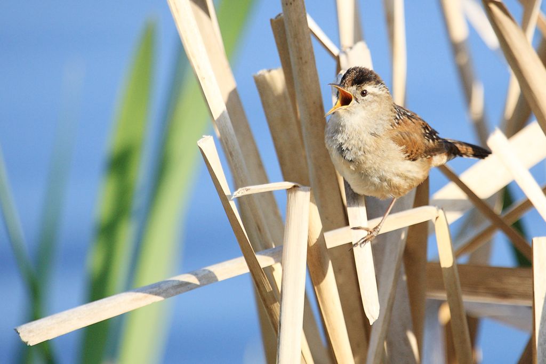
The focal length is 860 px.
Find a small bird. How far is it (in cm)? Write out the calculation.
Position in the image: (384, 142)
Opposite edges: (331, 85), (422, 181)
Size in the image = sqrt((422 - 331)^2 + (181 - 85)^2) = 132 px
True size: about 7.0 cm
Depth = focal length * true size / size in the image = 860 * 7.0 / 132 = 45.6 cm
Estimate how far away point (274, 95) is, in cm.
42.6
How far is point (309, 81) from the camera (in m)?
0.411
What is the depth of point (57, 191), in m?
0.451
